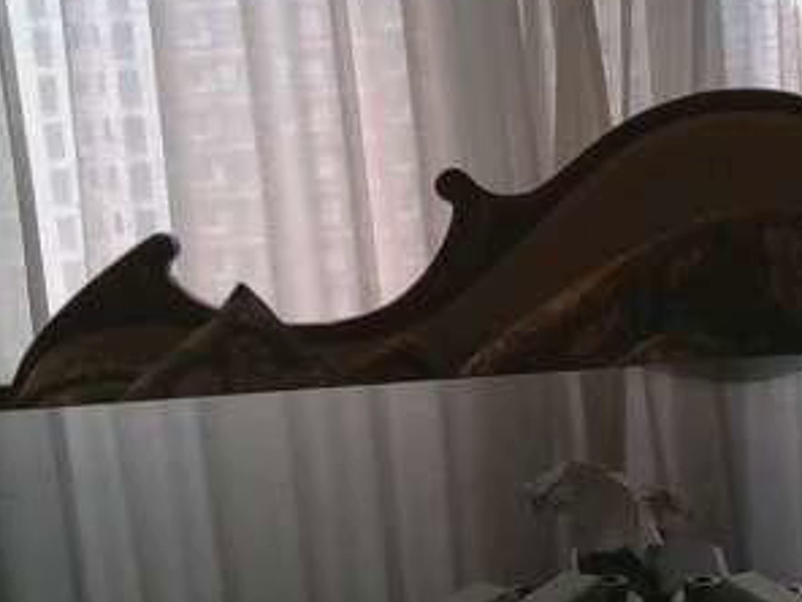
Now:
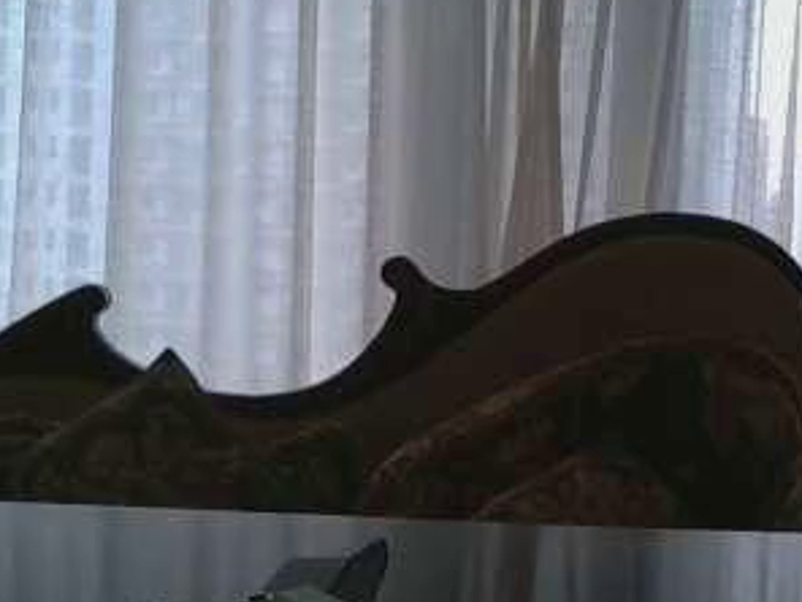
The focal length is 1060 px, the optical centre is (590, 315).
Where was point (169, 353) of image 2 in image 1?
[242, 289]
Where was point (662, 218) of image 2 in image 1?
[710, 96]
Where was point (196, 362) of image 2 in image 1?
[270, 300]
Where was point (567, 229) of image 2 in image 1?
[616, 121]
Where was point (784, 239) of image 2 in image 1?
out of view
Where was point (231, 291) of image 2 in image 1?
[295, 230]
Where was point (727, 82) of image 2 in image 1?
out of view
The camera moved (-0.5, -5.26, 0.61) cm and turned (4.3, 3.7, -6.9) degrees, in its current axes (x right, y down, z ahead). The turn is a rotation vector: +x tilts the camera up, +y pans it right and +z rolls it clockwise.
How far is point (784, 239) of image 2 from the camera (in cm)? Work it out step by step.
In image 1: out of view, so can't triangulate
Depth ≈ 251.8 cm
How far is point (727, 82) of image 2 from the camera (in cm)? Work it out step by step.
In image 1: out of view, so can't triangulate
Depth ≈ 250.7 cm
